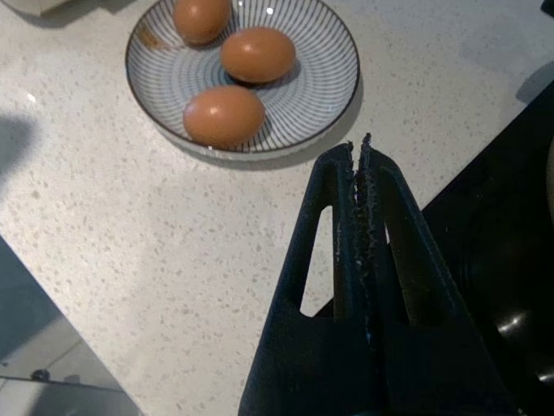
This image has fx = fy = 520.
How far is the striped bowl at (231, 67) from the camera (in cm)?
40.1
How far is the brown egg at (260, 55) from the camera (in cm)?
40.1
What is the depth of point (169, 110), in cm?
40.0
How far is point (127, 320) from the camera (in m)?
0.329
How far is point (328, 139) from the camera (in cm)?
41.2
